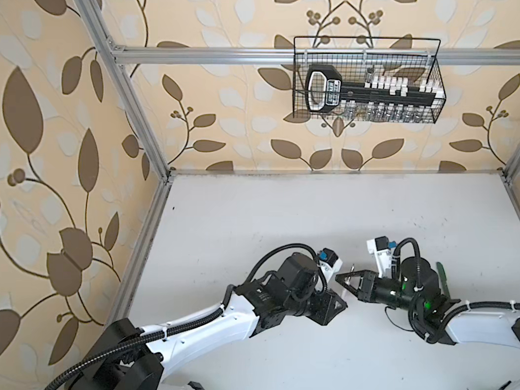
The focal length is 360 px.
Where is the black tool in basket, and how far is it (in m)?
(325, 92), 0.854 m
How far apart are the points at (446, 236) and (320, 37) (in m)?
0.649
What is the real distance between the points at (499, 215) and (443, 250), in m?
0.233
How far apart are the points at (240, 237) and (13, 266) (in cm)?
52.2
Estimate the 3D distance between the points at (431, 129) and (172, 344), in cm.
95.6
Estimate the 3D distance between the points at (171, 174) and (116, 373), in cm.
89.7
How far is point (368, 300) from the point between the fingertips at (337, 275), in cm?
11.0
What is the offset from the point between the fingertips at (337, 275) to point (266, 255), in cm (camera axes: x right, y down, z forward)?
-15.6, -5.4, -6.2
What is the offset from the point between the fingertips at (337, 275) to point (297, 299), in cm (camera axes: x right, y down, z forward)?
-8.4, 1.5, -16.6
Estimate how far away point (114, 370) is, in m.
0.472
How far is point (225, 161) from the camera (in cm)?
124.0
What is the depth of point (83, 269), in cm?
86.2
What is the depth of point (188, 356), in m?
0.486
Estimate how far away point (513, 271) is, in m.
0.990
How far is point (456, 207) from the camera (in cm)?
113.1
